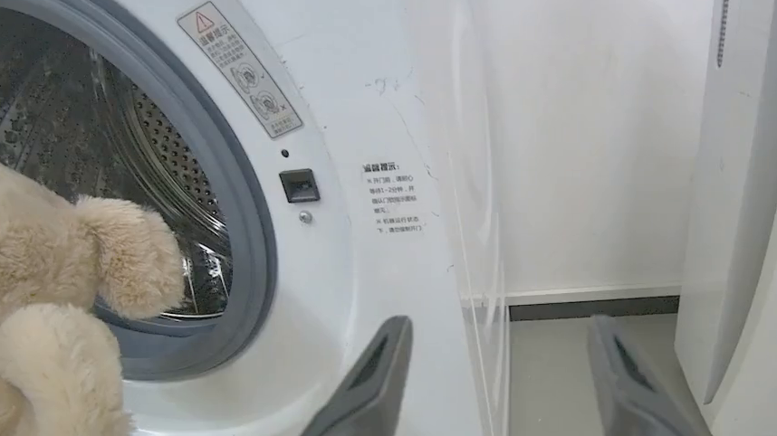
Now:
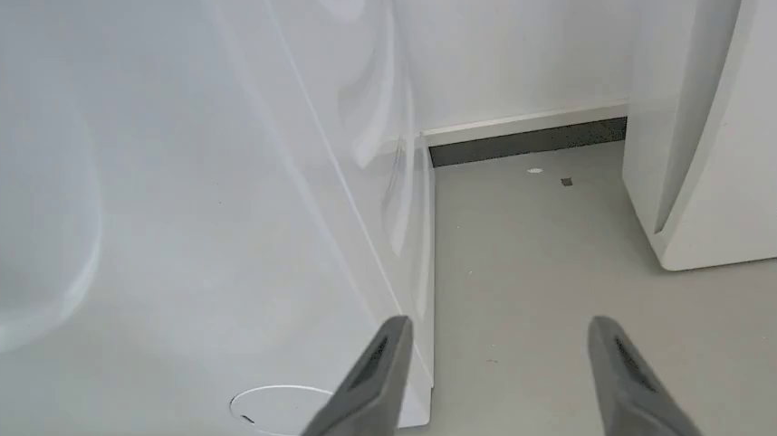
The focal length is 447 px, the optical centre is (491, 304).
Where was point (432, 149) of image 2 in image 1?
[511, 308]
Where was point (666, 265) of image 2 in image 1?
[715, 433]
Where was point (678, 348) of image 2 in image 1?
out of view
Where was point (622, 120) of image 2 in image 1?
[675, 298]
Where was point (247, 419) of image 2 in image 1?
out of view
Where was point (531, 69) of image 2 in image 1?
[600, 255]
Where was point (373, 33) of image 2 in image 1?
[492, 239]
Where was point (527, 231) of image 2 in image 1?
[590, 386]
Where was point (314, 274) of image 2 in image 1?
[457, 423]
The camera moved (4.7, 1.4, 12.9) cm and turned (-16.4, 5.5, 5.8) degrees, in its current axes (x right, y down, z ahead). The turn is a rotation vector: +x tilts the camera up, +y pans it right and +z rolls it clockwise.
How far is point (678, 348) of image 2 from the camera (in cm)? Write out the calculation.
Same point in image 1: out of view, so can't triangulate
Depth ≈ 52.2 cm
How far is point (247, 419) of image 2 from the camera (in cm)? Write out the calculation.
Same point in image 1: out of view, so can't triangulate
Depth ≈ 42.4 cm
